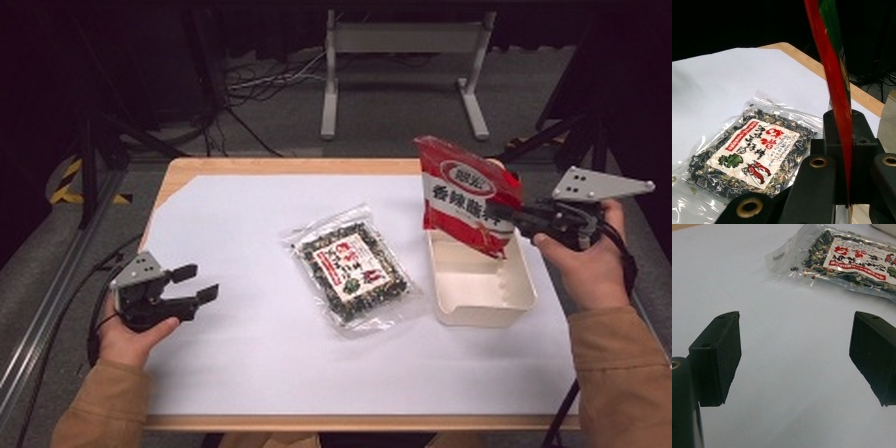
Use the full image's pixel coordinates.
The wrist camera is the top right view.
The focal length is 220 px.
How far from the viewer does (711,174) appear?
33.3 cm

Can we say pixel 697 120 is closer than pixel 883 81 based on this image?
Yes

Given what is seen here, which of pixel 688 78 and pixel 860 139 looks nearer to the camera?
pixel 860 139

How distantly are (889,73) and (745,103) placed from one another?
1.771m

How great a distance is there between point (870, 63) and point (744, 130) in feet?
4.880

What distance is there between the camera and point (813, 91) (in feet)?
1.698

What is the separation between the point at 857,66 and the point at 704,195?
1647 millimetres

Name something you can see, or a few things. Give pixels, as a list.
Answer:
- red bag [835,86]

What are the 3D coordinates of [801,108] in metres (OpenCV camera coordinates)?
(0.039, -0.008, 0.469)

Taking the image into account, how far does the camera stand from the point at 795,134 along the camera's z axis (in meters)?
0.389

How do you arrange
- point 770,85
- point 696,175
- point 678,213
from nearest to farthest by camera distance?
point 678,213 < point 696,175 < point 770,85

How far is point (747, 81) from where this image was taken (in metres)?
0.550

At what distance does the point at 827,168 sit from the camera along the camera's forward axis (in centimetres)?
6.6

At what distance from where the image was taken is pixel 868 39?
152.0cm

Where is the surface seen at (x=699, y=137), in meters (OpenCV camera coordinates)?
(-0.144, 0.044, 0.412)

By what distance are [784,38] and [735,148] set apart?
1.330 meters

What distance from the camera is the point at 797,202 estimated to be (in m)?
0.055

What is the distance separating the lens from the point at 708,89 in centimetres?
52.5
